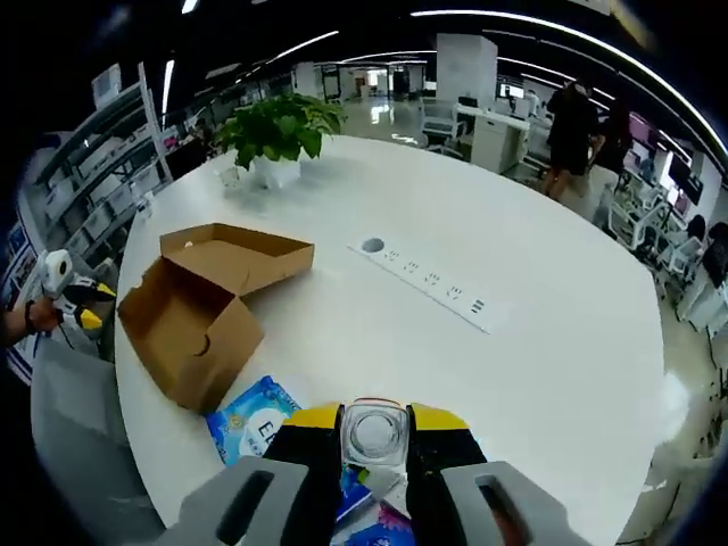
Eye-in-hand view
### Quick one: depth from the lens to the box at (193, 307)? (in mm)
about 354 mm

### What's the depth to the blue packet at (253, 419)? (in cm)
about 21.0 cm

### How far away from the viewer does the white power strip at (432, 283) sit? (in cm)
about 37.3 cm

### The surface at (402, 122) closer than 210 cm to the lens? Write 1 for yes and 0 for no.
0

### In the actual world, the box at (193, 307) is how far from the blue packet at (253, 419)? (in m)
about 0.272 m

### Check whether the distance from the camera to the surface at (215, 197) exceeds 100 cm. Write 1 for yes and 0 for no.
0

